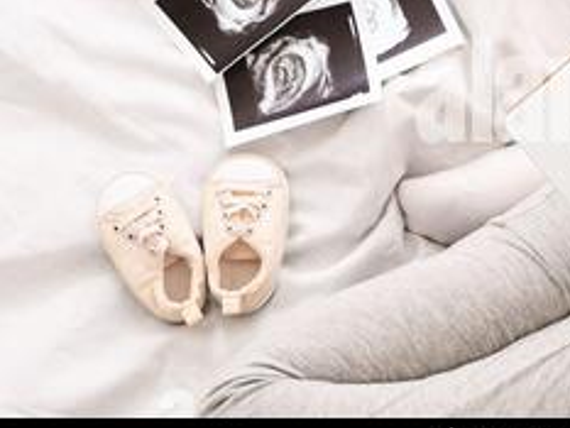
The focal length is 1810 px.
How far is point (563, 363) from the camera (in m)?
1.324
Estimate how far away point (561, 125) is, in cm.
122.1
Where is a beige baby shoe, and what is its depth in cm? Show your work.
Pixel: (245, 231)
Edges: (240, 314), (250, 155)
Size in the image = √((250 − 240)² + (314 − 155)²) = 159 px
Physical size ≈ 13.0 cm
Distance = focal length × physical size / size in the image = 1810 × 13.0 / 159 = 148.0 cm
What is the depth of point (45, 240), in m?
1.448
